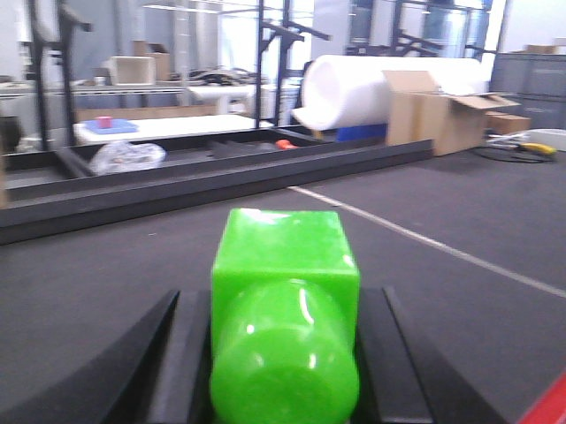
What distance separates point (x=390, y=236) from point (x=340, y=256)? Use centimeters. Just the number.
93.9
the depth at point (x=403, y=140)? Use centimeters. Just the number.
185.4
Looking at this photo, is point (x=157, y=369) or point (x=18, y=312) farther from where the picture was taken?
point (x=18, y=312)
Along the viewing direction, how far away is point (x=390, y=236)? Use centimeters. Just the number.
101.1
